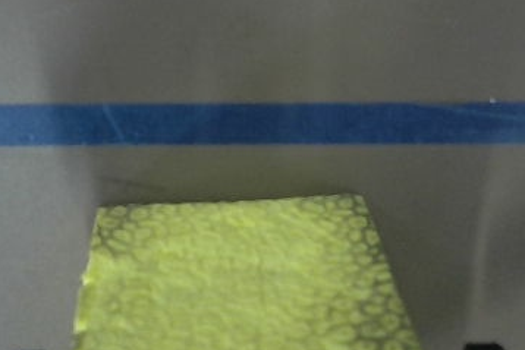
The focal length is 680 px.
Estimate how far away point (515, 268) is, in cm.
16.1
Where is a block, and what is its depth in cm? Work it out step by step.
Position in the image: (248, 330)
Edges: (74, 327), (412, 327)
Apparent size = 412 − 74 = 338 px
Real size ≈ 5.9 cm
Distance = focal length × real size / apparent size = 680 × 5.9 / 338 = 11.9 cm
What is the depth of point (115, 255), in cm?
13.8
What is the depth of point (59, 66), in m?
0.140
